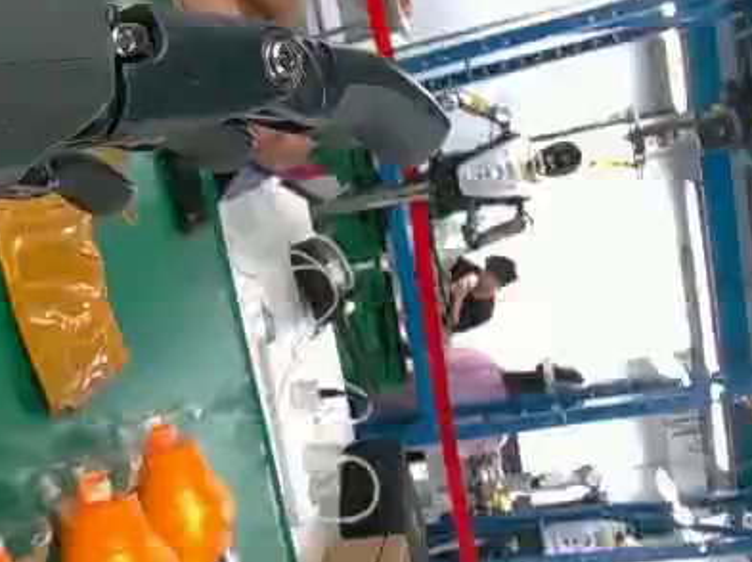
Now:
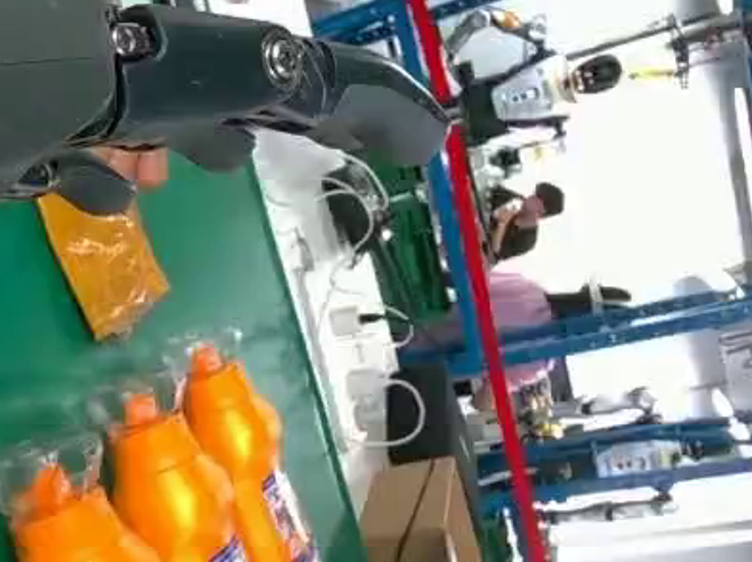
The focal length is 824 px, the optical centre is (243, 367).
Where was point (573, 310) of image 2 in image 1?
[526, 388]
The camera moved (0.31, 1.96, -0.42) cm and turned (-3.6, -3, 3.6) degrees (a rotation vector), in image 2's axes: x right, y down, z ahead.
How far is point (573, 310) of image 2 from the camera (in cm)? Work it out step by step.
Match in image 1: (526, 388)
Lens distortion: small
Without the rotation = (526, 388) rotated by (3.6, 3, -3.6) degrees = (575, 317)
Disparity in y = 317 − 310 = 7 px, too small to triangulate
Depth ≈ 242.5 cm
